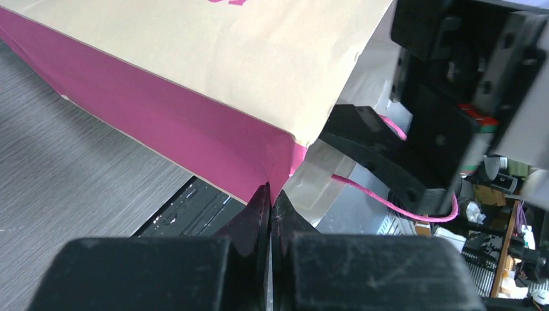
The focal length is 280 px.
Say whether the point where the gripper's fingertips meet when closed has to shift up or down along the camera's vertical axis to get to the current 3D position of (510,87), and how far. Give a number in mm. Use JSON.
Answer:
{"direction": "up", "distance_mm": 48}

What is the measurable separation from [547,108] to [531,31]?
0.102 ft

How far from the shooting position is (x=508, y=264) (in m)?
2.215

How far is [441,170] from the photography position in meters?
0.148

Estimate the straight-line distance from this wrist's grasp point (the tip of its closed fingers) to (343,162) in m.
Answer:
0.084

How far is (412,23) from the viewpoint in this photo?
0.164 meters

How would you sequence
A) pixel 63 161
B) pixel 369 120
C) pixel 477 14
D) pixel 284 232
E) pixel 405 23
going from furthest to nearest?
pixel 63 161 > pixel 369 120 > pixel 405 23 > pixel 477 14 > pixel 284 232

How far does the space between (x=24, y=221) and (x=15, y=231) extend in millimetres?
10

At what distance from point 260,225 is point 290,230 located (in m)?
0.011

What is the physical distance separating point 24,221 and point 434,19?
1.192ft

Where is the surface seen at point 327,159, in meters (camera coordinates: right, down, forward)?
(0.040, 0.002, 0.214)

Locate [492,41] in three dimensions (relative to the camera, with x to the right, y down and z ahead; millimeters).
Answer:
(101, -53, 128)

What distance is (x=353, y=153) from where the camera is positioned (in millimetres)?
183

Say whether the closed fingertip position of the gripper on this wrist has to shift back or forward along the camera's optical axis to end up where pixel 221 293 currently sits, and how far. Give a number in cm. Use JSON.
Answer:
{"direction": "back", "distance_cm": 11.6}

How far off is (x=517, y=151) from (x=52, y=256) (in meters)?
0.376

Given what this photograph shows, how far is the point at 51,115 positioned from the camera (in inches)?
10.50

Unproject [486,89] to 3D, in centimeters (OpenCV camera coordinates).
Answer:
(9.8, -3.1, 12.7)

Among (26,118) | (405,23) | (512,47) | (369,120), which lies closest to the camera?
(512,47)

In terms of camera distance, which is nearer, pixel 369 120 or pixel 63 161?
pixel 369 120

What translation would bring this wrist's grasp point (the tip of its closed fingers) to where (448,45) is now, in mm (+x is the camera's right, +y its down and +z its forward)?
(98, -79, 2)

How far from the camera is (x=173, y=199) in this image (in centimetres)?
35.5

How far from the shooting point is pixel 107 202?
0.304 m

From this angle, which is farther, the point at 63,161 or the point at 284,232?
the point at 63,161

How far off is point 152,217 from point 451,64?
333mm

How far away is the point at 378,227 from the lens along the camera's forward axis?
728 millimetres

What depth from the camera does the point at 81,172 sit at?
0.940ft

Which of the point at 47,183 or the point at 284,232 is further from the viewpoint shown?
the point at 47,183
